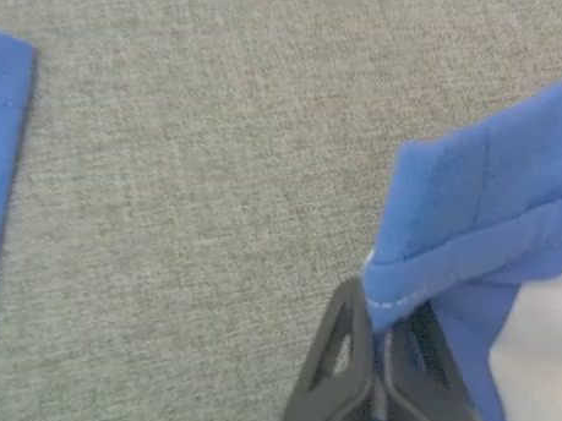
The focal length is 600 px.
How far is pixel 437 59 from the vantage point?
159 mm

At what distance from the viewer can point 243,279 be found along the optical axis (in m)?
0.136

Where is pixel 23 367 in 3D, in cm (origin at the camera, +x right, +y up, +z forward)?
(-5.0, -3.1, 13.1)

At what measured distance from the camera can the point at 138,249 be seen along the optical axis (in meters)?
0.139

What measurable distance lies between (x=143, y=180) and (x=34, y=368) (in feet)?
0.146

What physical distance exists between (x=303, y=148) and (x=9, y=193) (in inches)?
2.55

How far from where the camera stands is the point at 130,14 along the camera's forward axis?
0.547 ft

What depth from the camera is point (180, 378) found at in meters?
0.129

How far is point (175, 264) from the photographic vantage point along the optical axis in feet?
0.451

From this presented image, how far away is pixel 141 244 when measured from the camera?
139 millimetres

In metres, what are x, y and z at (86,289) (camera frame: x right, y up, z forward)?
(-0.040, -0.016, 0.136)

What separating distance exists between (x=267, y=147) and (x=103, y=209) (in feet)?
0.127

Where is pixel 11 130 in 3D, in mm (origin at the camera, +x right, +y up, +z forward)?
(-60, 18, 151)

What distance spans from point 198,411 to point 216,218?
0.136 feet

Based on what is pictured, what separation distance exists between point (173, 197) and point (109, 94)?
0.032 m

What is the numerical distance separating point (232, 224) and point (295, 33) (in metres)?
0.057

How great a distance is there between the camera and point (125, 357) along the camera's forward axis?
0.429 feet

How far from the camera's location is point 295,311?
13.3 centimetres
